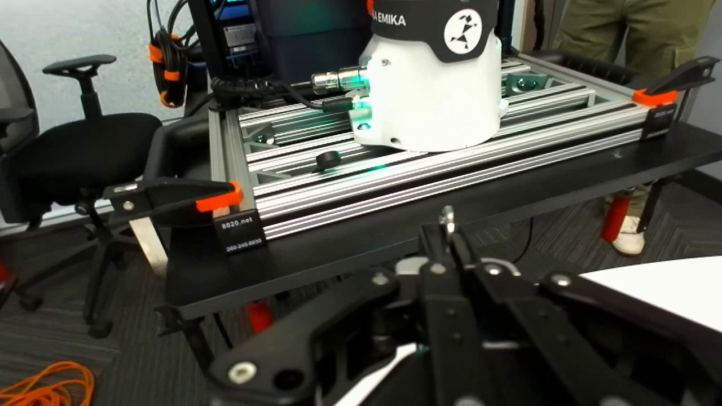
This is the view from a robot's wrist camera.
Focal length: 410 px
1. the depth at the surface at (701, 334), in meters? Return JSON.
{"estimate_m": 0.098}
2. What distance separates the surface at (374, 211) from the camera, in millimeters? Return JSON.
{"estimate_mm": 401}
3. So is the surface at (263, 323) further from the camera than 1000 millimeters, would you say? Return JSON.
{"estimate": false}
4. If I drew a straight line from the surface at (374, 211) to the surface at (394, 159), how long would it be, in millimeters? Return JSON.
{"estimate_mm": 56}
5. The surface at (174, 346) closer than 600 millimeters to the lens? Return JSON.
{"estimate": false}
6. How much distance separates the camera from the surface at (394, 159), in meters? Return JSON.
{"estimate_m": 0.411}
